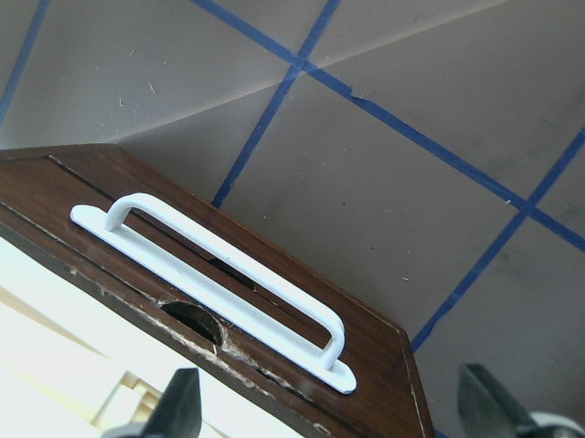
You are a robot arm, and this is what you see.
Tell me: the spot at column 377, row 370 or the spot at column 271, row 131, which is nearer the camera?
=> the spot at column 377, row 370
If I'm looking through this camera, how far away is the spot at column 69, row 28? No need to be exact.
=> 40cm
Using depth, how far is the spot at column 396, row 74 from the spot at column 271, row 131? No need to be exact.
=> 12cm
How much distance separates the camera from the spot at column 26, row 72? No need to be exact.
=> 42cm
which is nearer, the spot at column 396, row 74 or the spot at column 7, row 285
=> the spot at column 7, row 285
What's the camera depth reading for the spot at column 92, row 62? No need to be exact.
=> 40cm
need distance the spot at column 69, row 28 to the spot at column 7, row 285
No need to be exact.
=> 30cm
